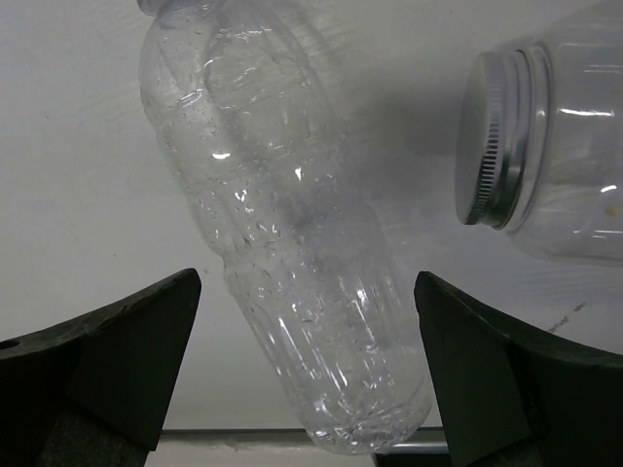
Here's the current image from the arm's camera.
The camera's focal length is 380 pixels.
- farther item, the ribbed metal lid near [485, 141] vs the white table near [77, 147]: the white table
- the spot at [472, 191] depth estimate: 11 cm
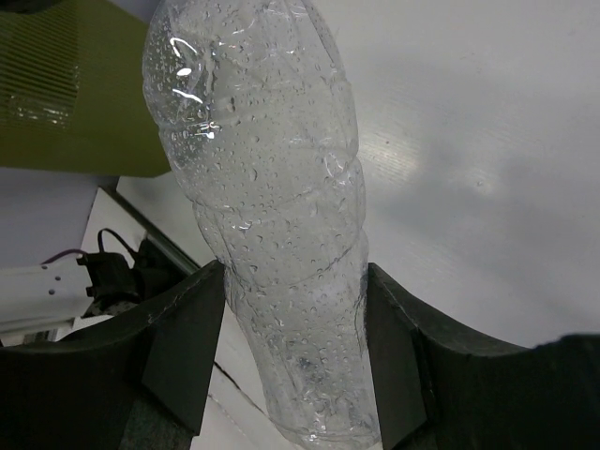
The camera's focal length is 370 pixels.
- farther item, the spot at [457, 163] vs the spot at [281, 312]: the spot at [457, 163]
- the spot at [435, 218] depth estimate: 38 cm
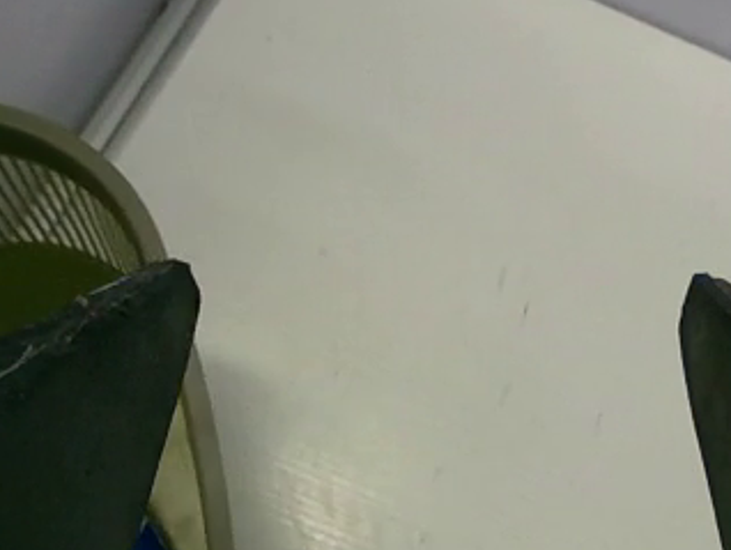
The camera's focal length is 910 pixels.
- farther item, the spot at [56, 502] vs the spot at [470, 107]: the spot at [470, 107]
- the spot at [182, 256] depth estimate: 61 cm
